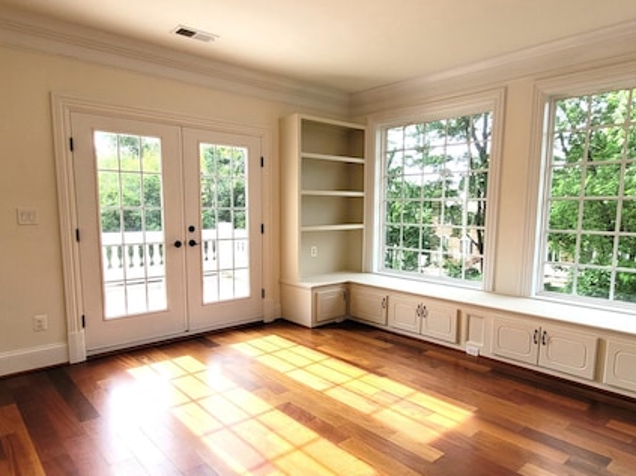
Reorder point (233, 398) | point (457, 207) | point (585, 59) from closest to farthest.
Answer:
point (233, 398) → point (585, 59) → point (457, 207)

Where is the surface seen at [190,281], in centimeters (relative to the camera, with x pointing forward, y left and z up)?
(420, 125, -43)

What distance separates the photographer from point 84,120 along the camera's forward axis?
3524mm

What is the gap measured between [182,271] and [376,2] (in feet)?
9.15

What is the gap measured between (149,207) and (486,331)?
3138 millimetres

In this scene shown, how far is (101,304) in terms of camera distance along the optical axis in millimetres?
3679

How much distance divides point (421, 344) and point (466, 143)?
207cm

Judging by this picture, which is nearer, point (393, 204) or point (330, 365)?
point (330, 365)

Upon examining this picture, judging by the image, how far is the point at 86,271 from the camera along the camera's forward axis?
358cm

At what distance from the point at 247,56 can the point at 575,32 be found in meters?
2.66

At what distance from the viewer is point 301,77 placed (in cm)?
464

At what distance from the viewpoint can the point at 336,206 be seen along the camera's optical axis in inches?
213

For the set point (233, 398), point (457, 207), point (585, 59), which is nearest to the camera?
point (233, 398)

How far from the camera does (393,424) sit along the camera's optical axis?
8.49 ft

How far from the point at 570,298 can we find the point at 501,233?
80 centimetres

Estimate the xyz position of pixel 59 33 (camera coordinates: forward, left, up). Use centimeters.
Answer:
(333, 194, 152)

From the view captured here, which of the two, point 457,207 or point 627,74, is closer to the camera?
point 627,74

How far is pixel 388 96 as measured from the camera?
4924 mm

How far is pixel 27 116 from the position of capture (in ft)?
10.7

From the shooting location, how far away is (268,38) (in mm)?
3576

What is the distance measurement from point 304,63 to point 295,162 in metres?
0.98

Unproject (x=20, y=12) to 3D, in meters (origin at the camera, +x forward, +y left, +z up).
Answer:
(3.12, 2.09, 1.57)
